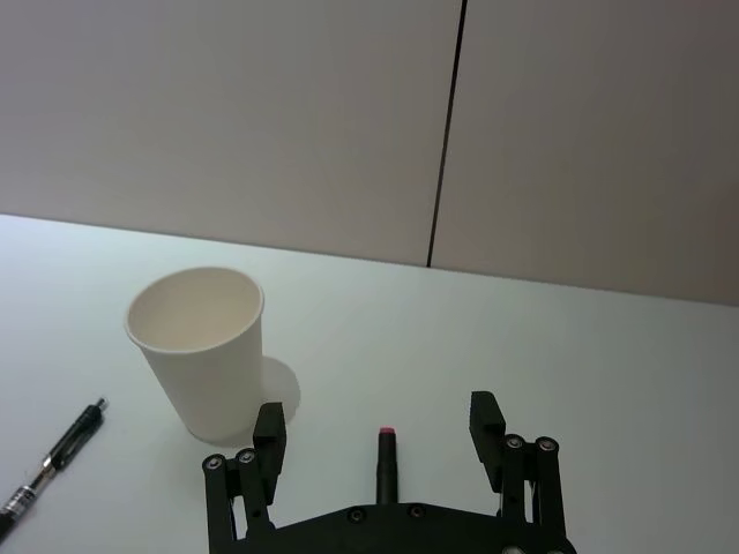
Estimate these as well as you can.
| pixel x=157, y=480 compared to pixel x=77, y=304, nearer | Pixel x=157, y=480. |
| sensor-to-pixel x=513, y=184 distance | 462 millimeters. |
| pixel x=456, y=133 z distance from camera | 441 millimeters. |
| pixel x=200, y=200 camera range | 543 millimeters. |
| pixel x=157, y=480 / pixel x=456, y=133 distance | 398 millimeters. |
